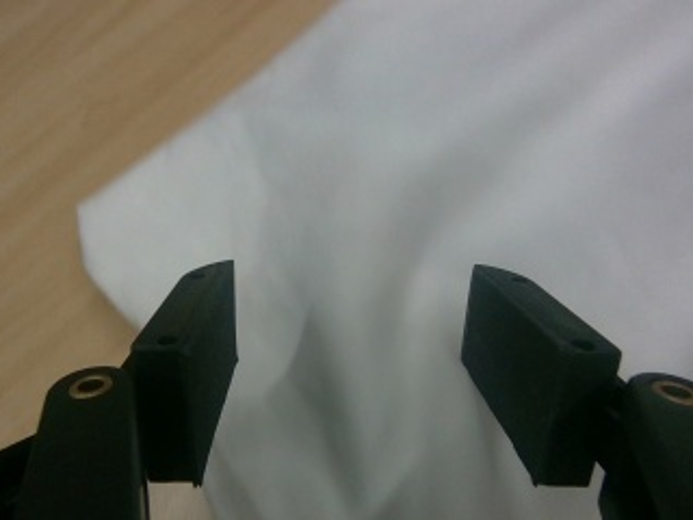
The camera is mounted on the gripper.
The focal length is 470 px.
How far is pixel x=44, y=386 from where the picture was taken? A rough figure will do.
The camera is 14 cm from pixel x=44, y=386.
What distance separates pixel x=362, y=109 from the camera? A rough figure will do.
17 cm or so.
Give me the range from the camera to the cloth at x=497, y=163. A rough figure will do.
That's 15 cm.
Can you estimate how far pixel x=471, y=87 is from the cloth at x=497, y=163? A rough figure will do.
Close to 3 cm.
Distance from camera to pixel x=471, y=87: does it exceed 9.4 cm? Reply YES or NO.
YES.
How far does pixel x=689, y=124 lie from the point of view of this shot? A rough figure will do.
Roughly 15 cm.
